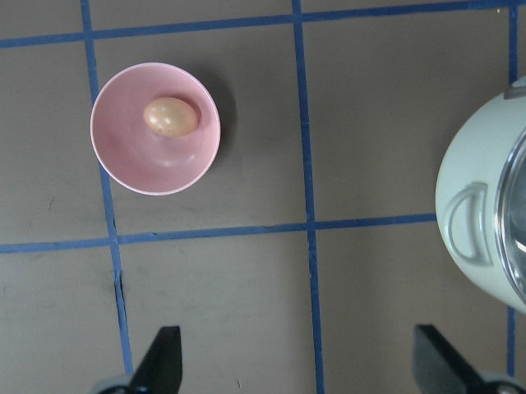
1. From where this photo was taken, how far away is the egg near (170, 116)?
The egg near (170, 116) lies at roughly 40.7 cm from the camera.
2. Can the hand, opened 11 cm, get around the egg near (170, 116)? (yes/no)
Yes.
